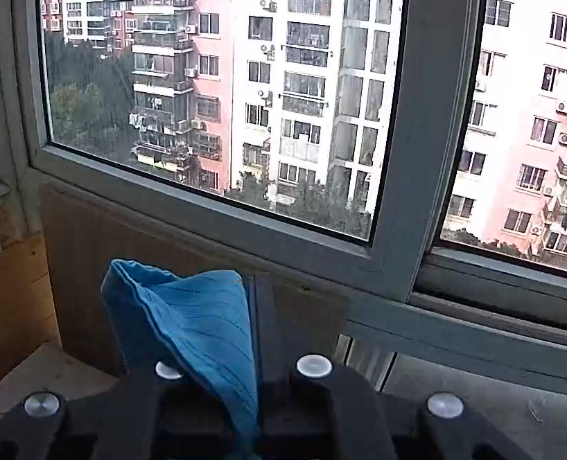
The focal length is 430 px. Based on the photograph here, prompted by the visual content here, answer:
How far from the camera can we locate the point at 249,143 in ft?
1.715

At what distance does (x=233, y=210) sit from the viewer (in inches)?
21.67

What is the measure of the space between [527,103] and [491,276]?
20.8 cm

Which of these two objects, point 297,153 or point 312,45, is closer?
point 312,45

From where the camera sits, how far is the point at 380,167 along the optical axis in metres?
0.460

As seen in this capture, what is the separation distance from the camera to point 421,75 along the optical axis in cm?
36.3

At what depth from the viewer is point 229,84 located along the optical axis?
496 mm

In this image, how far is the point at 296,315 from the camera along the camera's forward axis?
0.522 m

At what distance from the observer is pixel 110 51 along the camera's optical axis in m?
0.545

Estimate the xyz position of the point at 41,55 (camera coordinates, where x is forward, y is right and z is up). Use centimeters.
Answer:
(59.9, -41.4, 29.1)

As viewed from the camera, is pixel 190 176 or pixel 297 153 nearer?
pixel 297 153

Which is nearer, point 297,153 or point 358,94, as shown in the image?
point 358,94

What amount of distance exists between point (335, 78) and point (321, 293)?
0.820 feet

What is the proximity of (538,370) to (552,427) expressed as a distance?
0.243 meters

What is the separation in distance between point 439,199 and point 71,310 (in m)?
0.675

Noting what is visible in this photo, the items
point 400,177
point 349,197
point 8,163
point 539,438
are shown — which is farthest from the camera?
point 8,163

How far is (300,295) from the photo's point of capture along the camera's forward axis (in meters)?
0.512

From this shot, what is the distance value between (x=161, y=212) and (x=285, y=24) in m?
0.312

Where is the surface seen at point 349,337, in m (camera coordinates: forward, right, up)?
(0.538, 0.086, -0.140)

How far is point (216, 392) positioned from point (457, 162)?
17.35 inches

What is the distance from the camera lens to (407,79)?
370 mm

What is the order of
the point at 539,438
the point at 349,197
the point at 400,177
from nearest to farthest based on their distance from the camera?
the point at 400,177, the point at 349,197, the point at 539,438

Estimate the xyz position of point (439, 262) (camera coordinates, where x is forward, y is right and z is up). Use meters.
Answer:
(0.500, 0.191, -0.043)
